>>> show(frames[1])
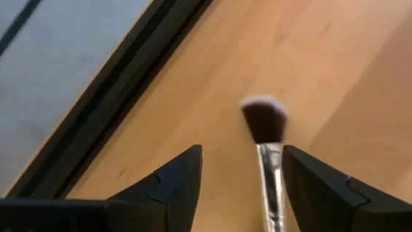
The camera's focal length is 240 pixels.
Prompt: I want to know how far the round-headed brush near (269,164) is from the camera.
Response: 123 mm

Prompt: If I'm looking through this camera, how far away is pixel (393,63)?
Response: 119 mm

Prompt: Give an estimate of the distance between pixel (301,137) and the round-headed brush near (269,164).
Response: 23 mm

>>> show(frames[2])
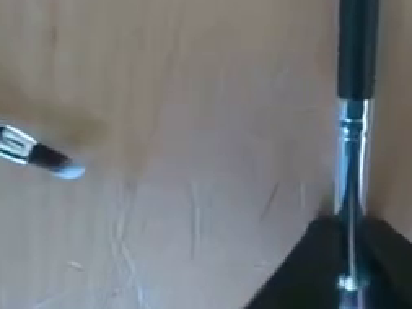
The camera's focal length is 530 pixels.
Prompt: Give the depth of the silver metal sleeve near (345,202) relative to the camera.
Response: 104 mm

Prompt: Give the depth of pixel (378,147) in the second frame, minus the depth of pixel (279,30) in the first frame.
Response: -33 mm

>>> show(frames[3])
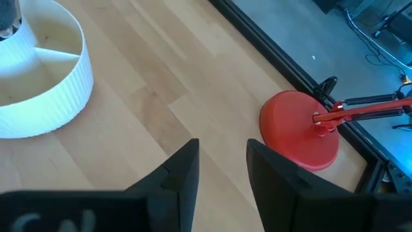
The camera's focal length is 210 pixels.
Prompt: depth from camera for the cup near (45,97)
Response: 193 mm

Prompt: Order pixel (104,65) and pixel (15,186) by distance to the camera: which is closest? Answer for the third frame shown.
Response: pixel (15,186)

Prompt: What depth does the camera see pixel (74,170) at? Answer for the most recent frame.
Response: 255 mm

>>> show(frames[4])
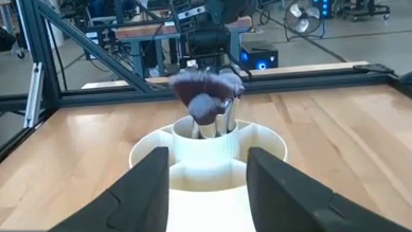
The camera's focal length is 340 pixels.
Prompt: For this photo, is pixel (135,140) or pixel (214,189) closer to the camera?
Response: pixel (214,189)

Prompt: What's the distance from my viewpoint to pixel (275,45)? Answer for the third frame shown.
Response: 442 mm

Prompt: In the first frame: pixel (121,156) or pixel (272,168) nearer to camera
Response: pixel (272,168)

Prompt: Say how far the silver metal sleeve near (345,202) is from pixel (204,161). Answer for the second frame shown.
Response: 30 mm

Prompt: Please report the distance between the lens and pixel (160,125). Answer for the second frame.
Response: 104 mm

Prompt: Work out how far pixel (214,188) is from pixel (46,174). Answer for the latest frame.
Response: 304 mm

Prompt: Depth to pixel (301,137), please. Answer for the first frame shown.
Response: 124 mm

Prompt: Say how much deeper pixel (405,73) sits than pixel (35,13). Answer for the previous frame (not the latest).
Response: 2115 mm

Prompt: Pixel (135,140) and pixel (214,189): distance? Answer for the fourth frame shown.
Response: 289 mm

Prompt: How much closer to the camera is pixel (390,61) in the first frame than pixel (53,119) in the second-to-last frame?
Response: 107 mm

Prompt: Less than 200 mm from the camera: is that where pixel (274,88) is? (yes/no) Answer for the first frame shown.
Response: yes

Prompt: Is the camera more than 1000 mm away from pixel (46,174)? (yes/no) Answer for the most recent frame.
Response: no

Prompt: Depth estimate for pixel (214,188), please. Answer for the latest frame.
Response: 315 mm

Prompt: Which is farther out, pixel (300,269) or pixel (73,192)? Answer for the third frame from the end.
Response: pixel (73,192)

